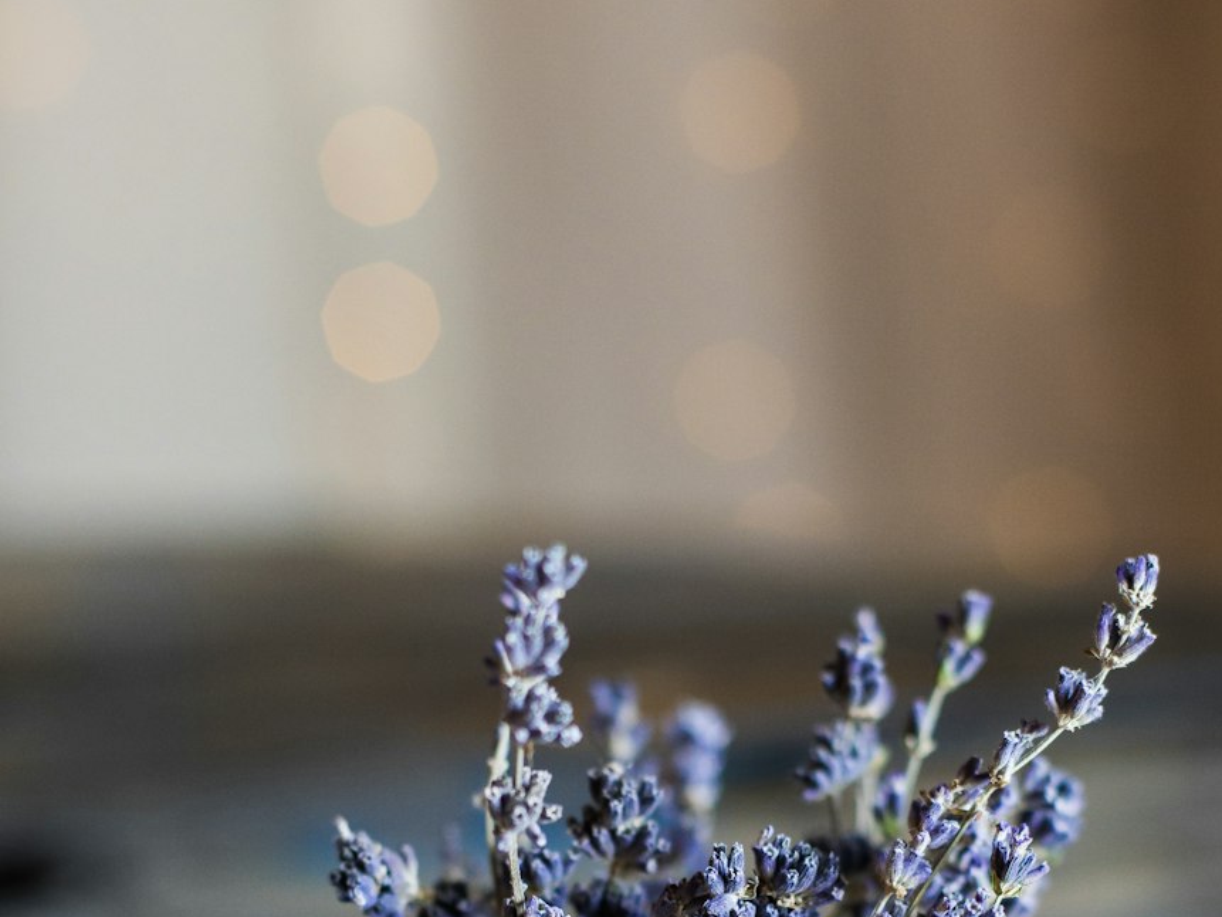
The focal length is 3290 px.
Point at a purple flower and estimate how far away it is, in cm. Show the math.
Location: (535, 645)
Opposite edges: (532, 744), (537, 547)
Size in the image = sqrt((537 - 532)^2 + (744 - 547)^2) = 197 px
True size ≈ 2.2 cm
Distance = focal length * true size / size in the image = 3290 * 2.2 / 197 = 36.7 cm
